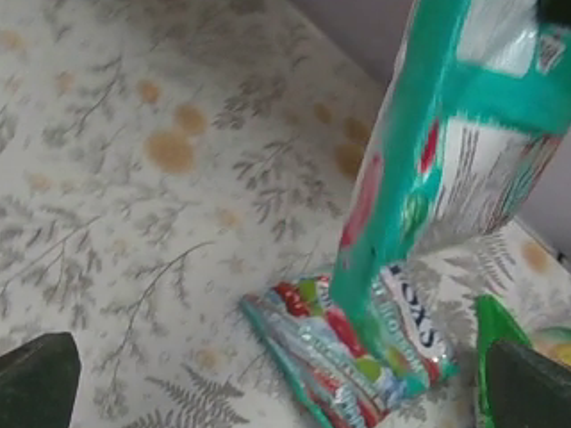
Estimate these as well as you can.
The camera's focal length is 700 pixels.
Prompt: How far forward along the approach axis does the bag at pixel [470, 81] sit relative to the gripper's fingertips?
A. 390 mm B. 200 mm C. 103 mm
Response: C

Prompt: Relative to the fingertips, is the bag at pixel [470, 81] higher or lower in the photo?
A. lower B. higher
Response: B

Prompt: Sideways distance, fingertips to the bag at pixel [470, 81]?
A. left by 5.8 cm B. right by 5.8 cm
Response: B

